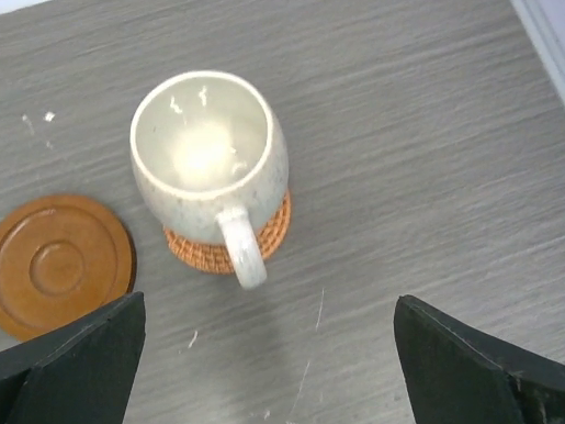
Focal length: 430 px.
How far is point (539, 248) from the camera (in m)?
0.314
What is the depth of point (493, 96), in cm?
33.9
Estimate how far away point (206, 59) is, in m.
0.347
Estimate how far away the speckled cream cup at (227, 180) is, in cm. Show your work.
True size ≈ 8.4 cm
Opposite edges: (136, 180), (287, 180)
Apparent size = 287 - 136 = 151 px
Depth = focal length · true size / apparent size = 430 · 8.4 / 151 = 23.9 cm
